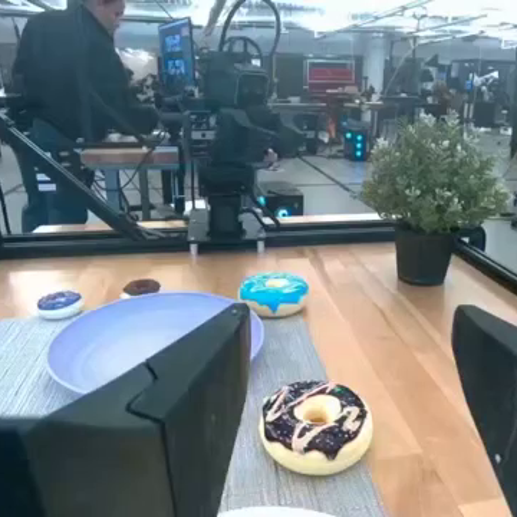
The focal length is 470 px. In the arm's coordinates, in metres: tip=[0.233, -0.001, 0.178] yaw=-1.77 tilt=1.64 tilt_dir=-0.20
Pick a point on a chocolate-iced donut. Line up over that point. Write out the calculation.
Chocolate-iced donut: at (318, 418)
Spot straight below the gripper: below the picture
Offset right in the picture ≈ 0.002 m
Offset up in the picture ≈ 0.195 m
Picture right, in the arm's axes = (cos(yaw), sin(yaw)) = (cos(-1.77), sin(-1.77)) = (-0.198, -0.980)
Picture up, in the arm's axes = (-sin(yaw), cos(yaw)) = (0.980, -0.198)
Move = offset right * picture right + offset up * picture up = 0.002 * (-0.198, -0.980) + 0.195 * (0.980, -0.198) = (0.191, -0.041) m
New position = tip + move = (0.233, -0.001) + (0.191, -0.041) = (0.424, -0.042) m
Length of the move = sqrt(0.191^2 + (-0.041)^2) = 0.195 m
Already lined up (within 0.02 m)? 0.195 >= 0.02, so no
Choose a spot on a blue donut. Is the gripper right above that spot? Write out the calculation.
Blue donut: at (272, 289)
Spot straight below the gripper: below the picture
Offset right in the picture ≈ -0.045 m
Offset up in the picture ≈ 0.417 m
Picture right, in the arm's axes = (cos(yaw), sin(yaw)) = (cos(-1.77), sin(-1.77)) = (-0.198, -0.980)
Picture up, in the arm's axes = (-sin(yaw), cos(yaw)) = (0.980, -0.198)
Move = offset right * picture right + offset up * picture up = -0.045 * (-0.198, -0.980) + 0.417 * (0.980, -0.198) = (0.418, -0.038) m
New position = tip + move = (0.233, -0.001) + (0.418, -0.038) = (0.651, -0.039) m
Length of the move = sqrt(0.418^2 + (-0.038)^2) = 0.420 m
Lined up (within 0.02 m)? 0.420 >= 0.02, so no
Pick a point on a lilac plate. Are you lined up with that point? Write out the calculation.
Lilac plate: at (132, 328)
Spot straight below the gripper: below the picture
Offset right in the picture ≈ -0.193 m
Offset up in the picture ≈ 0.363 m
Picture right, in the arm's axes = (cos(yaw), sin(yaw)) = (cos(-1.77), sin(-1.77)) = (-0.198, -0.980)
Picture up, in the arm's axes = (-sin(yaw), cos(yaw)) = (0.980, -0.198)
Move = offset right * picture right + offset up * picture up = -0.193 * (-0.198, -0.980) + 0.363 * (0.980, -0.198) = (0.394, 0.117) m
New position = tip + move = (0.233, -0.001) + (0.394, 0.117) = (0.627, 0.116) m
Length of the move = sqrt(0.394^2 + 0.117^2) = 0.411 m
Lined up (within 0.02 m)? 0.411 >= 0.02, so no
